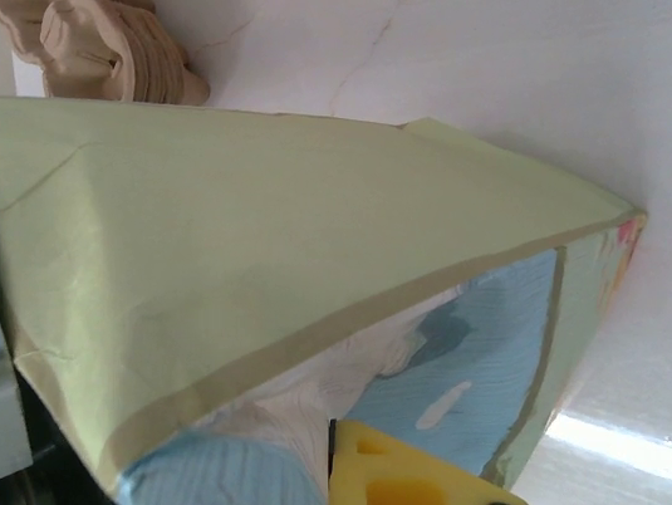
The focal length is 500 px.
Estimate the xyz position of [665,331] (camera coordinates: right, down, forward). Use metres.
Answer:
(0.156, 0.037, 0.235)

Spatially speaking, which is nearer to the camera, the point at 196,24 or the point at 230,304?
the point at 230,304

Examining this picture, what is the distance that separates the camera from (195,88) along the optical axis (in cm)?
39.3

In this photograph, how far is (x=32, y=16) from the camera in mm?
423

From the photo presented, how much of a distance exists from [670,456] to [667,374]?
0.137ft

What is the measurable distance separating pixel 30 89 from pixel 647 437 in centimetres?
73.9

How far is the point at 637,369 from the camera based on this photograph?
0.244 metres

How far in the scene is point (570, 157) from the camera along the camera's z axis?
251 mm

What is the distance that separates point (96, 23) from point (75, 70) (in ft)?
0.152

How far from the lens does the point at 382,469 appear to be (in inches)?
2.81

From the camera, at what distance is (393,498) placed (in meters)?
0.071

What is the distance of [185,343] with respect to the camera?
0.069 m

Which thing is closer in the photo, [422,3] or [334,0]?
[422,3]

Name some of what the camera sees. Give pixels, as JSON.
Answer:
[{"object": "bag", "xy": [238, 231]}]

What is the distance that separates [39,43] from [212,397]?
1.500 ft

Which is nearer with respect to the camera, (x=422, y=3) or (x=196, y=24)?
(x=422, y=3)

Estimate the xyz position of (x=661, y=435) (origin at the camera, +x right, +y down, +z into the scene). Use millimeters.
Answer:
(160, 90, 242)

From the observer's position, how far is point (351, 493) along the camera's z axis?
6.5cm
